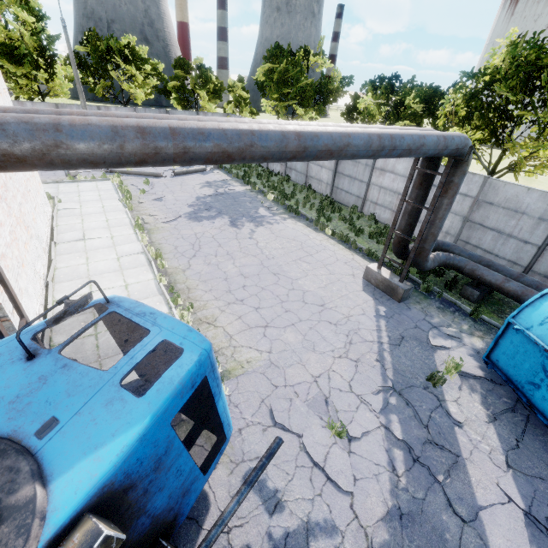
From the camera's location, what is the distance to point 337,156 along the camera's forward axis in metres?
5.21

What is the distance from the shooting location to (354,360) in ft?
24.3

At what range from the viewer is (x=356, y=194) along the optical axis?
682 inches

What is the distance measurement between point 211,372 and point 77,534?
1.70 metres

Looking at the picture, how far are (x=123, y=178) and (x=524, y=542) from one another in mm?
23529

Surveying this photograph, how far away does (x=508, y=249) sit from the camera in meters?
11.3

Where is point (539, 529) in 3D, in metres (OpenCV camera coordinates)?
(4.52, 4.36, 4.68)

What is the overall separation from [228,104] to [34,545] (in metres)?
34.2

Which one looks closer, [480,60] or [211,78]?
[211,78]

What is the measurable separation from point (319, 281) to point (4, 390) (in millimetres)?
8973

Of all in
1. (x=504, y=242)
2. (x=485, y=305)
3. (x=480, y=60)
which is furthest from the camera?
(x=480, y=60)

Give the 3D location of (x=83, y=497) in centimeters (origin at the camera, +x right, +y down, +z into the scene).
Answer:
(-149, 175, 214)

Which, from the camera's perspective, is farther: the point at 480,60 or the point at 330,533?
the point at 480,60

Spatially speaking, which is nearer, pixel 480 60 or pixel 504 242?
pixel 504 242

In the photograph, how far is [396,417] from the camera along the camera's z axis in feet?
20.1

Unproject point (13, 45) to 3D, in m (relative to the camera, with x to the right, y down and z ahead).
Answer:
(-18.87, -16.51, 19.83)

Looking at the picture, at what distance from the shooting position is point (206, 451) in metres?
5.23

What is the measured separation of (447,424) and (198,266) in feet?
29.2

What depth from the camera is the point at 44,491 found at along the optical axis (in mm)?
2137

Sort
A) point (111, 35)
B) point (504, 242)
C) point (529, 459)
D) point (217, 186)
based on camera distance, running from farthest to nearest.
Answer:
point (111, 35) → point (217, 186) → point (504, 242) → point (529, 459)

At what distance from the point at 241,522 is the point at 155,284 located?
23.4 ft

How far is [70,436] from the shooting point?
2.43 metres

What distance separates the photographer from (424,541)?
172 inches
